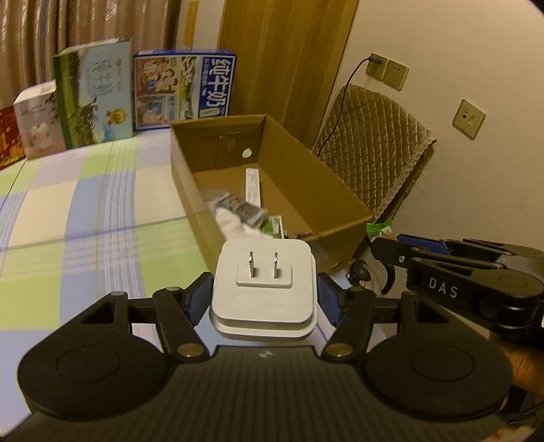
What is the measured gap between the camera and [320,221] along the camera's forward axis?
0.45 metres

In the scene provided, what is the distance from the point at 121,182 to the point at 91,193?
0.07m

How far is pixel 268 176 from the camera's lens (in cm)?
57.7

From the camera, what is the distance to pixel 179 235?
0.41 metres

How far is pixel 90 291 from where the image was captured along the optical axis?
30.0cm

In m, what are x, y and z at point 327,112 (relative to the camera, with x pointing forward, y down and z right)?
(0.994, -0.440, 0.262)

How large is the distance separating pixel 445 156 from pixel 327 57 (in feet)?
1.84

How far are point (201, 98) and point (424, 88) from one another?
669 millimetres

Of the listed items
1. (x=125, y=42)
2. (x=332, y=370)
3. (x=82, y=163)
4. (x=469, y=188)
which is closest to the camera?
(x=332, y=370)

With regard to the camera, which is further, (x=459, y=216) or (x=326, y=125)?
(x=326, y=125)

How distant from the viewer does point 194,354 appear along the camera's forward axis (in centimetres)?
5.8

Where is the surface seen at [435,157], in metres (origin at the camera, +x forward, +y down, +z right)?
(0.634, -0.177, 0.513)

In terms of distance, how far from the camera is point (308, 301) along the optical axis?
0.12 m

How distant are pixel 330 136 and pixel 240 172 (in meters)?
0.50

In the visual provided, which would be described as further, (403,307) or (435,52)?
(435,52)

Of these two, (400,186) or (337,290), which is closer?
(337,290)

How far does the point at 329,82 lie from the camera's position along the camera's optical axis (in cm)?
90.2

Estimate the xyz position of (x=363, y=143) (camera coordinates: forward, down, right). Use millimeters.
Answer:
(791, -243, 332)

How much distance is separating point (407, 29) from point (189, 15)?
33.69 inches

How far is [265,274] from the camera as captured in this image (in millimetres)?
134

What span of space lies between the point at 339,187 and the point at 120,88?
552 mm

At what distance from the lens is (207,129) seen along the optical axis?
477 millimetres

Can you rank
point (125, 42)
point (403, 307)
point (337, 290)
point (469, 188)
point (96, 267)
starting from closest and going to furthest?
point (403, 307)
point (337, 290)
point (96, 267)
point (125, 42)
point (469, 188)
